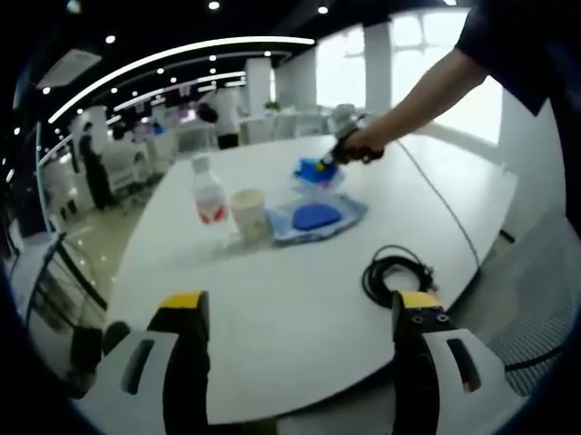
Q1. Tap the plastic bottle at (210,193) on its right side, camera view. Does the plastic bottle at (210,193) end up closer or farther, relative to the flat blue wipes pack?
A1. farther

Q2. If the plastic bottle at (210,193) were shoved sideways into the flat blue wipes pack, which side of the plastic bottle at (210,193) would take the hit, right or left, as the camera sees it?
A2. right

